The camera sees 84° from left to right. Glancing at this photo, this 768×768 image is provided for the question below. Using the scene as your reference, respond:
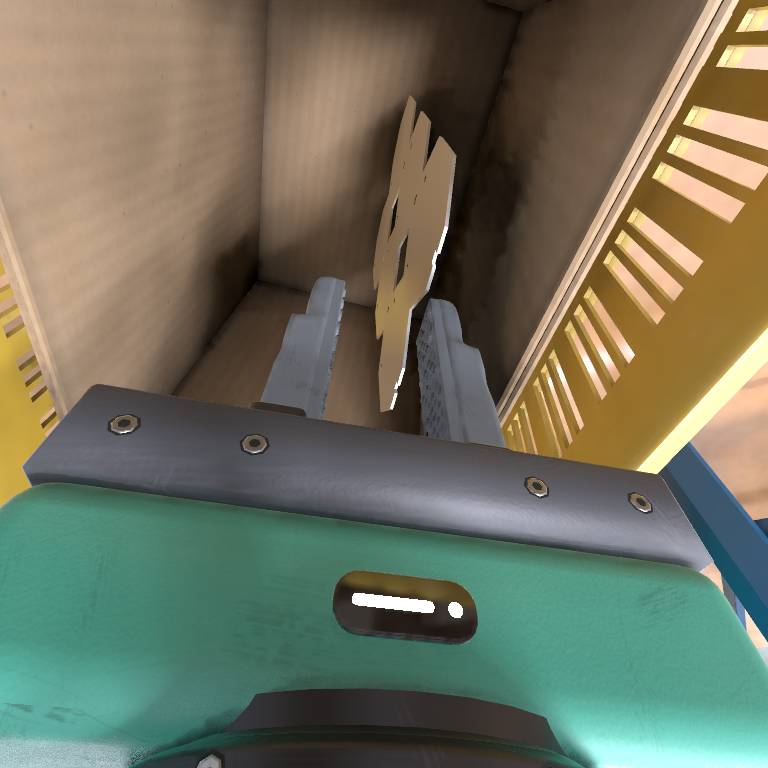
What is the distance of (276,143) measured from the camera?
0.29m

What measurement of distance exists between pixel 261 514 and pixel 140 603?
1.8 cm

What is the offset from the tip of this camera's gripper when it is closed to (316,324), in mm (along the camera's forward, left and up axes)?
(-36, 19, -10)

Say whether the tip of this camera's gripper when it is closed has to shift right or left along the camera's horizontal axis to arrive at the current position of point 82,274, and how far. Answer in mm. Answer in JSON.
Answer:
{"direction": "left", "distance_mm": 101}

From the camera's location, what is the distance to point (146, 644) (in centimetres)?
4.7

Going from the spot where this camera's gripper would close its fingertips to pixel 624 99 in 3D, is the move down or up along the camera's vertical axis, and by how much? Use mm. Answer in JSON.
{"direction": "up", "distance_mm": 36}

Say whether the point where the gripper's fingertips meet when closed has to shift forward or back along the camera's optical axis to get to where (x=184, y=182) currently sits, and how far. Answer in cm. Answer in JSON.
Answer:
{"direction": "forward", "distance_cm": 3.6}

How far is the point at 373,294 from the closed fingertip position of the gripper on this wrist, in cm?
19.6

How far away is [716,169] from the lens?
0.952 feet

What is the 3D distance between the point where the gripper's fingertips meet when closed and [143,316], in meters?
0.11

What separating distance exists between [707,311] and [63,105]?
0.691 ft

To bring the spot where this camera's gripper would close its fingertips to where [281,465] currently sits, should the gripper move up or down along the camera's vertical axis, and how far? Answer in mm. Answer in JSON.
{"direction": "down", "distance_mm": 41}

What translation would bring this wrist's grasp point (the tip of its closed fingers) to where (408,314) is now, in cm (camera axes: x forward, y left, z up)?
(0.6, -1.0, 0.0)

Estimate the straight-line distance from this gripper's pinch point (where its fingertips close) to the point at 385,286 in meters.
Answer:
0.09

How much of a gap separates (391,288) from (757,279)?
143 mm

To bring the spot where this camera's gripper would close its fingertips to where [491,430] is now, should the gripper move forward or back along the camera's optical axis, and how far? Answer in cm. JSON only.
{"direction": "back", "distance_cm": 5.6}

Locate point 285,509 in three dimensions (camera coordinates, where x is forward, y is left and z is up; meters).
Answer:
(0.065, 0.015, -0.019)

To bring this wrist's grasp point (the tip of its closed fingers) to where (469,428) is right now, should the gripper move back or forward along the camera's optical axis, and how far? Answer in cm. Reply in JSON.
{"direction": "back", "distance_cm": 5.8}

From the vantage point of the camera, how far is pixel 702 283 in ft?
0.50

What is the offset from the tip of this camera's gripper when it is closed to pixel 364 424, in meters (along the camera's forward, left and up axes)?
(0.090, 0.011, -0.051)
